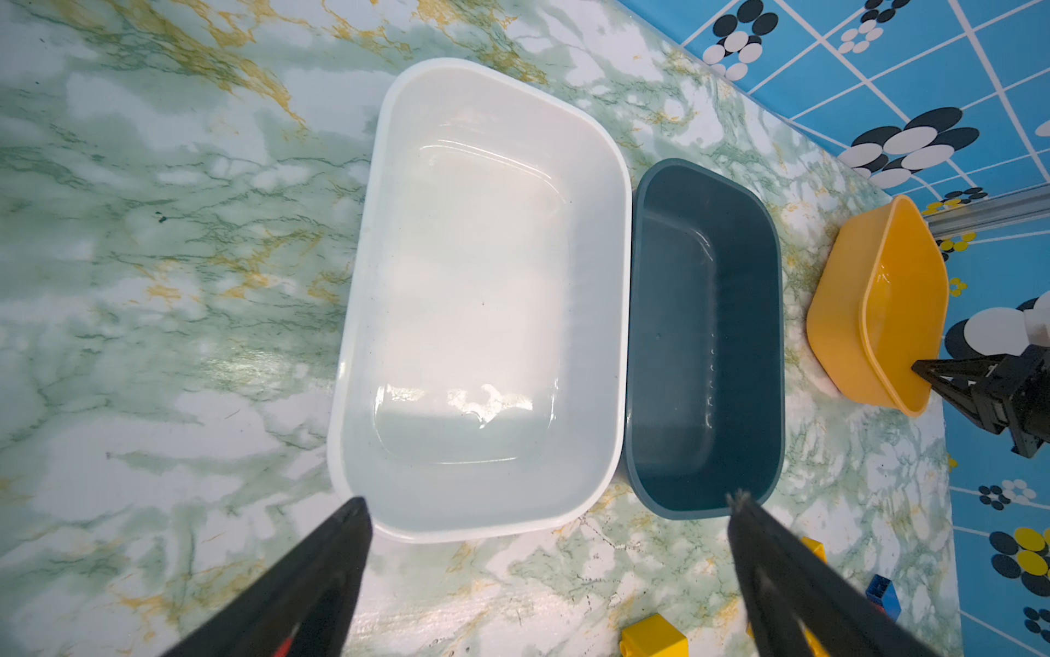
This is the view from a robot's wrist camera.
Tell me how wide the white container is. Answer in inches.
6.3
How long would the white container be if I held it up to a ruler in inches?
9.6
